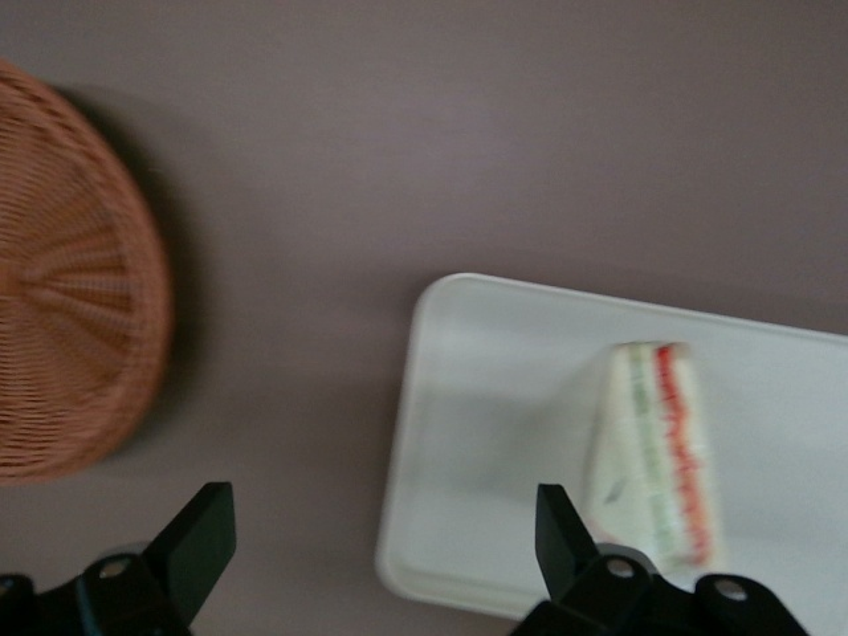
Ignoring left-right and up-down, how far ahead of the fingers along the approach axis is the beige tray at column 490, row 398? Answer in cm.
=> 20.5
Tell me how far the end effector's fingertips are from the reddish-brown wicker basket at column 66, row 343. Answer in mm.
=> 339
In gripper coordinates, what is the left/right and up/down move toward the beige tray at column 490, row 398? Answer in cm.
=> right 5.9, down 3.5
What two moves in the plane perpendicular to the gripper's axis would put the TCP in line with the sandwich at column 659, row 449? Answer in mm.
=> right 162, down 55
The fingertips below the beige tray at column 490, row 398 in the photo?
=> yes
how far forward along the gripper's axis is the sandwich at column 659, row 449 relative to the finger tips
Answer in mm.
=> 158
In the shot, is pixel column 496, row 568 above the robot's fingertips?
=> no
